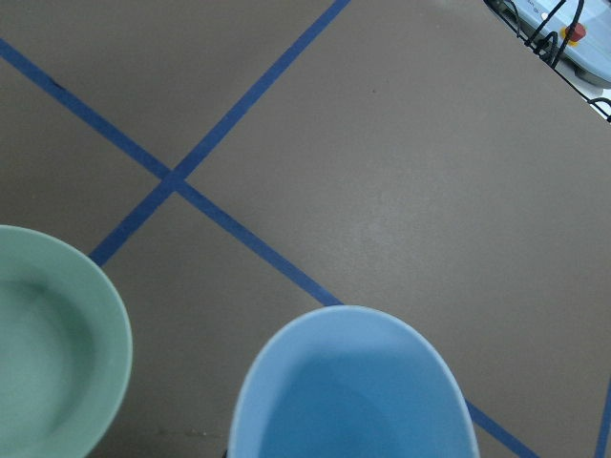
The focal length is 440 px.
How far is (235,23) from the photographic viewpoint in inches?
13.81

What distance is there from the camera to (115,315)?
8.35 inches

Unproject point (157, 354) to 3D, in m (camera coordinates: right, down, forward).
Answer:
(-0.085, 0.073, 0.251)

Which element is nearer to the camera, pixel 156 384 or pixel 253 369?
pixel 253 369

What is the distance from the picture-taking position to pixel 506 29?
49.1cm

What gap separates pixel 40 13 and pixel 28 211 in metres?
0.14

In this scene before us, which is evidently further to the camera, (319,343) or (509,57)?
(509,57)

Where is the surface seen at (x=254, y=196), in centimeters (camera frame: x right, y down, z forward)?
(-3.6, -2.2, 30.8)

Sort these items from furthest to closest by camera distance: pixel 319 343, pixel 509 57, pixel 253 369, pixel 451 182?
pixel 509 57
pixel 451 182
pixel 319 343
pixel 253 369

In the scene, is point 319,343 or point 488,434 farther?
point 488,434

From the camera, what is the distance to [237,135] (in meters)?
0.32

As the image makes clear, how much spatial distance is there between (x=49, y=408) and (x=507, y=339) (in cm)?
31.8

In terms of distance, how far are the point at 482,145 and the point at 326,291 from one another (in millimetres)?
223

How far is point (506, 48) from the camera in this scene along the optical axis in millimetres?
480

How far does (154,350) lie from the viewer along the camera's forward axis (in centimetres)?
25.1

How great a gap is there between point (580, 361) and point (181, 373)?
0.33m

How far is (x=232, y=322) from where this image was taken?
0.27 m

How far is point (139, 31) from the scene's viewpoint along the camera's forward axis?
0.32m

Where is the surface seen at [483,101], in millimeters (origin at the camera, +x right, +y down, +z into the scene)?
(176, -125, 436)

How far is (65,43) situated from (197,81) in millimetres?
87

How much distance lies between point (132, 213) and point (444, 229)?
24.0 centimetres

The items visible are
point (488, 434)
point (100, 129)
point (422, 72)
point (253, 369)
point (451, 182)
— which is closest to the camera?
point (253, 369)

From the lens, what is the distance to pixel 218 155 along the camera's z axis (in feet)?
1.01
